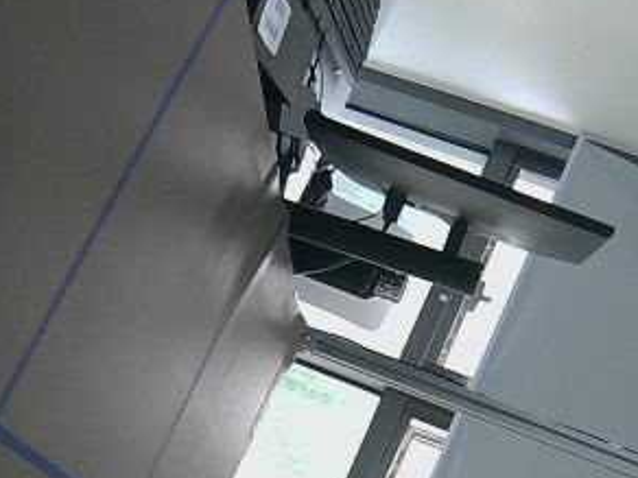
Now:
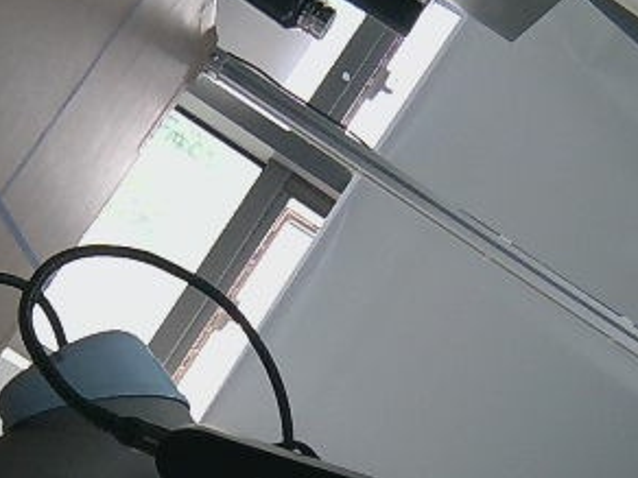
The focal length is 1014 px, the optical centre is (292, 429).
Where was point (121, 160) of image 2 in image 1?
[236, 447]
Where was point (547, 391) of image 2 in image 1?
out of view
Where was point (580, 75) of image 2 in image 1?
out of view
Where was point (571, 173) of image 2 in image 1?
out of view
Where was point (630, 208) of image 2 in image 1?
out of view
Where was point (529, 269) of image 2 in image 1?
out of view
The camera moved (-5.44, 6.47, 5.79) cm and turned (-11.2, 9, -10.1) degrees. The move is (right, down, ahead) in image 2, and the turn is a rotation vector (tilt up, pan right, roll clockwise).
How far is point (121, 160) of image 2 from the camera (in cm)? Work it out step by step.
Match in image 1: (236, 447)
Lens distortion: small
Without the rotation = (236, 447) rotated by (11.2, -9, 10.1) degrees = (87, 221)
Shift in y = 221 - 160 = 61 px
Pixels from centre = 221 - 429 = -208 px
Depth = (focal length * move down - pixels from centre * move ahead) / shift = (1014 * 6.47 - (-208) * 5.79) / 61 = (6560.58 - (-1204.32)) / 61 = 7764.9 / 61 = 127.3 cm
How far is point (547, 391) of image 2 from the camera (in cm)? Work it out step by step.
Match in image 1: out of view, so can't triangulate
Depth by eye ≈ 284.5 cm
